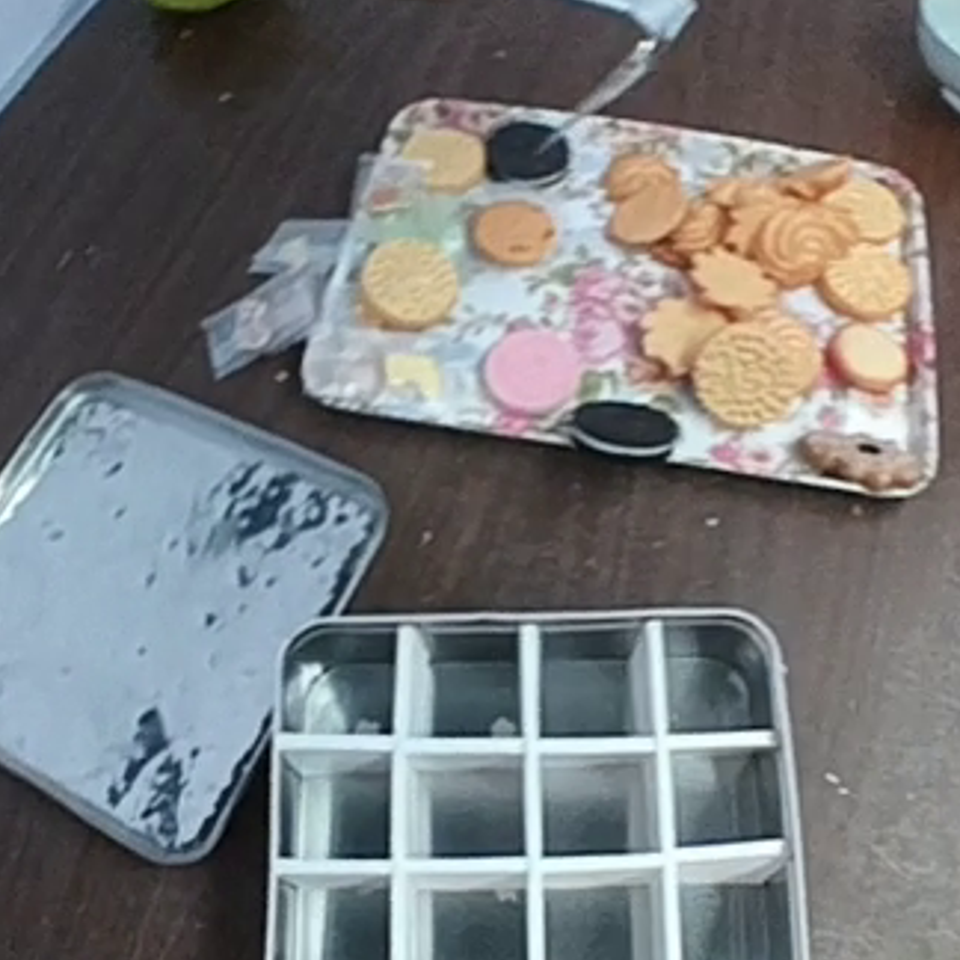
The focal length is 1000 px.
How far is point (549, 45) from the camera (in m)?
0.58
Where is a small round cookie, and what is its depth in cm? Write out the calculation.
Pixel: (757, 368)
Edges: (739, 324), (775, 421)
Apparent size = √((775 − 739)² + (421 − 324)²) = 103 px
Real size ≈ 4.7 cm
Distance = focal length × real size ÷ apparent size = 1000 × 4.7 ÷ 103 = 45.6 cm
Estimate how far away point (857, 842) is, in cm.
36.8
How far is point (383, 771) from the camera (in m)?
0.36
